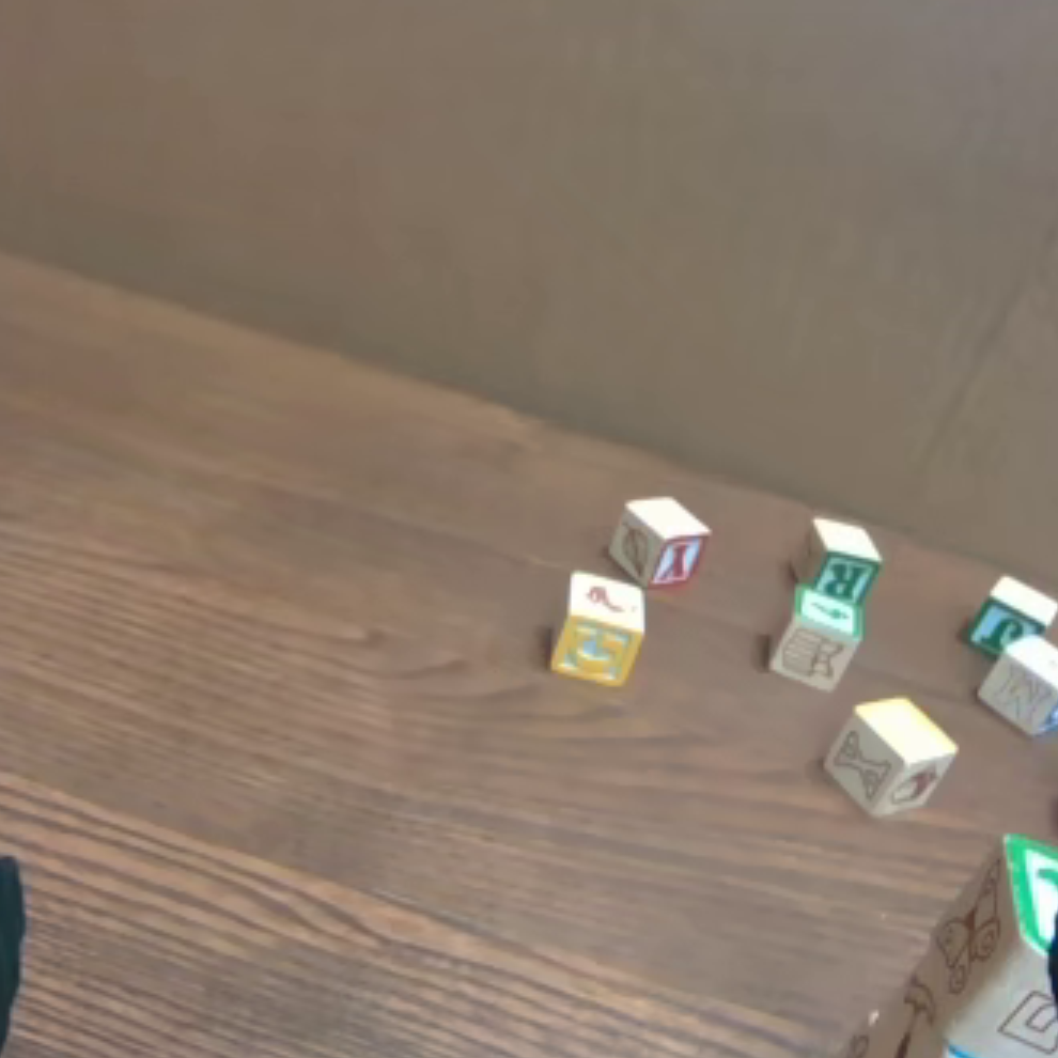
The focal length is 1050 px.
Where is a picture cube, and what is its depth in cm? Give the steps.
Position in the image: (889, 761)
Opposite edges: (851, 797), (924, 717)
Apparent size = √((924 - 851)² + (797 - 717)²) = 108 px
Physical size ≈ 4.1 cm
Depth = focal length · physical size / apparent size = 1050 · 4.1 / 108 = 39.9 cm
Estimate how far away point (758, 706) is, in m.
0.430
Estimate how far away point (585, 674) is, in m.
0.414
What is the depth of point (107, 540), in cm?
41.2
